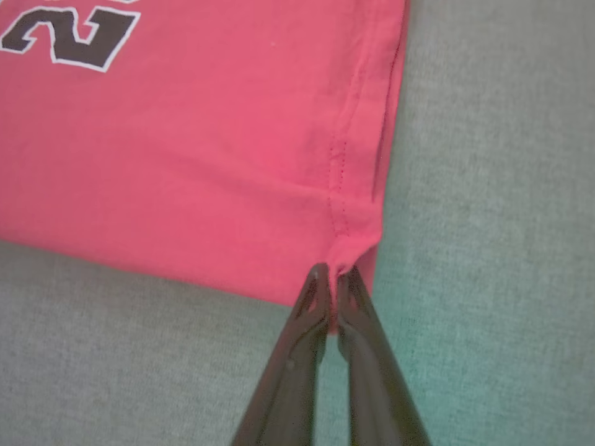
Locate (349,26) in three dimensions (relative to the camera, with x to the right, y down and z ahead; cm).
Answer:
(2.6, -9.5, 15.3)

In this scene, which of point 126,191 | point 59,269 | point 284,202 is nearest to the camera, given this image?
point 284,202

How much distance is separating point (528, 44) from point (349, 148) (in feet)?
0.408

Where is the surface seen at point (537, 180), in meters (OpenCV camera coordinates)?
(0.115, -0.021, 0.136)

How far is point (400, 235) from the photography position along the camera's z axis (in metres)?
0.141

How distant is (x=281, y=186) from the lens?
12.9 centimetres

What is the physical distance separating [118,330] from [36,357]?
0.051 metres

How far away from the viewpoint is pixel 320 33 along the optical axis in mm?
154

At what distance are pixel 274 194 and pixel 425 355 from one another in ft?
0.319

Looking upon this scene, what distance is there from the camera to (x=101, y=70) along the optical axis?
0.168 m

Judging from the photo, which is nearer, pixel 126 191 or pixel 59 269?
pixel 126 191

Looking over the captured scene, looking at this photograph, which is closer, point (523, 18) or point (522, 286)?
point (522, 286)

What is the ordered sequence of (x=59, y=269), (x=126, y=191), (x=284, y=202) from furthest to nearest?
(x=59, y=269) → (x=126, y=191) → (x=284, y=202)

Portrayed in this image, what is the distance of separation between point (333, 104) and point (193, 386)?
0.147m

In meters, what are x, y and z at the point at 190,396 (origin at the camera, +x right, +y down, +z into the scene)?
(-0.051, 0.083, 0.144)

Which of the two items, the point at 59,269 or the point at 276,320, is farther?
the point at 59,269

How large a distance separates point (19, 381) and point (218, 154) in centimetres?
16.3

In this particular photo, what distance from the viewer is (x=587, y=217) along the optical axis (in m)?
0.129

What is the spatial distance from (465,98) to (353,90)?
6.1 centimetres

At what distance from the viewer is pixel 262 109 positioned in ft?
0.482

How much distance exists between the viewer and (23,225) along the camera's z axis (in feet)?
0.501

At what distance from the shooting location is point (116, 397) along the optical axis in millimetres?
152

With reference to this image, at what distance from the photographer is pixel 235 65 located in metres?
0.157
